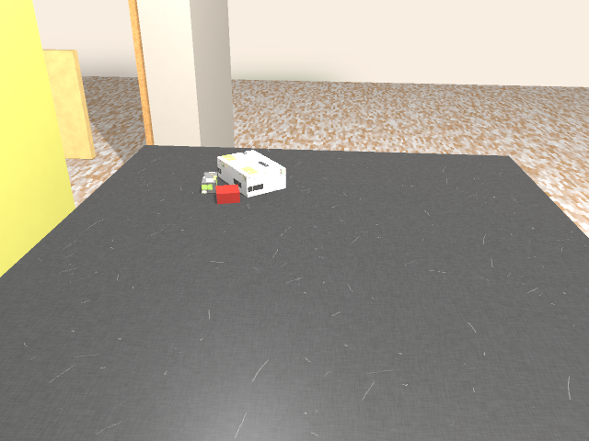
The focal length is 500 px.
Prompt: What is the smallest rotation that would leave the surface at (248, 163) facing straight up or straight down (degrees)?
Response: 0 deg

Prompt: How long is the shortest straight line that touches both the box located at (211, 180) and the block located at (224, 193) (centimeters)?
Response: 1.2 centimeters

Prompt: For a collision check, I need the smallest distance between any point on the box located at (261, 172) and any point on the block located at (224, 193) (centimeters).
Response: 0.7 centimeters

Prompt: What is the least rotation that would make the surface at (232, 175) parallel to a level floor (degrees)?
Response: 90 deg

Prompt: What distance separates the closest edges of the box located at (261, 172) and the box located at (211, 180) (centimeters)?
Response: 1.5 centimeters

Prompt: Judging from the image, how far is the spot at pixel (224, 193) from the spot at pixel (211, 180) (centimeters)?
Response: 6.9 centimeters

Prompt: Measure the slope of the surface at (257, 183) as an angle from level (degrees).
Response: 90 deg

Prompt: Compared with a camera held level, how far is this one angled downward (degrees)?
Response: 26 deg

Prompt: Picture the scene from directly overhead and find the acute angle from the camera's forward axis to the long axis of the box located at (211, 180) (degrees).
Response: 4 deg

